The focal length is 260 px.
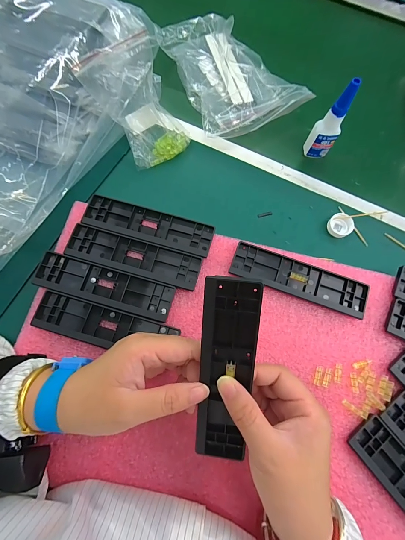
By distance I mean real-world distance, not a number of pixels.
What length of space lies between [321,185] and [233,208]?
13.3cm

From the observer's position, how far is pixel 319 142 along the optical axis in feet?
1.21

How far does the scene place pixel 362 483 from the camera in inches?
10.41

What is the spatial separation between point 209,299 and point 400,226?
12.70 inches

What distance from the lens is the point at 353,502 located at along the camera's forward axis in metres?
0.26

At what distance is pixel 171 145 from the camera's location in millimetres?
373

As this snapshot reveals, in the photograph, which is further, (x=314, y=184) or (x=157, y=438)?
(x=314, y=184)

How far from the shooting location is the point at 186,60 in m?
0.41

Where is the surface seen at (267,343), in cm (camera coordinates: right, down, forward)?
(7.3, 8.3, 29.8)

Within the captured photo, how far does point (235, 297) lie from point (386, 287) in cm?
23.1

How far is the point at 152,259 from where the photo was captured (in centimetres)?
31.4

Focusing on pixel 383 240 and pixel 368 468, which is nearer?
pixel 368 468

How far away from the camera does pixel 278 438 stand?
195mm

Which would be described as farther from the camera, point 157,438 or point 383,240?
point 383,240

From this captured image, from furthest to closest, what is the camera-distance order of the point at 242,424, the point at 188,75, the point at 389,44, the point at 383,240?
the point at 389,44, the point at 188,75, the point at 383,240, the point at 242,424

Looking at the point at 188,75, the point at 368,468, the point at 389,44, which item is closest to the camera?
the point at 368,468

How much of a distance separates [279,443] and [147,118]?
406 millimetres

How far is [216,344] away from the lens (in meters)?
0.21

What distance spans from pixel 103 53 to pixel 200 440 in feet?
1.35

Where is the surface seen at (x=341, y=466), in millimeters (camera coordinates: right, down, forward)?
(140, 199, 268)

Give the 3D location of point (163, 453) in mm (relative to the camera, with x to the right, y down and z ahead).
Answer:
(-39, 185, 267)

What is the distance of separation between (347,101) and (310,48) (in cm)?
35.6

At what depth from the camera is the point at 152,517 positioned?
21.8 cm
